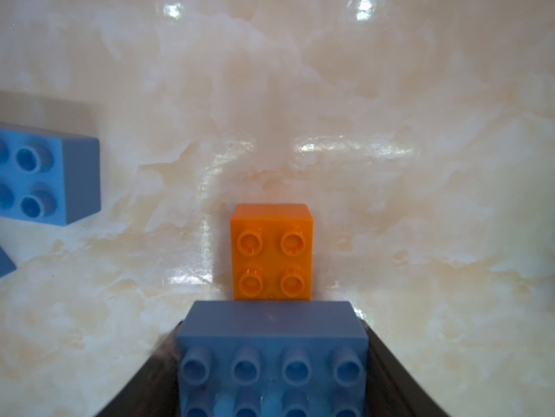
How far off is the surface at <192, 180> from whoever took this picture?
Estimated at 0.103 m.

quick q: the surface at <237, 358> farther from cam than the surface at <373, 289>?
No.

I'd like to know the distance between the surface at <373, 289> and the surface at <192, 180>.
Straight line: 0.099 m.

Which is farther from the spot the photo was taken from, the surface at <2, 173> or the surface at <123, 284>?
The surface at <123, 284>, I'd say.

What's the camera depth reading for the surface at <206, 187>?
Approximately 0.104 m.

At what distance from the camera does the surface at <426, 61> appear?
0.096 m, roughly.

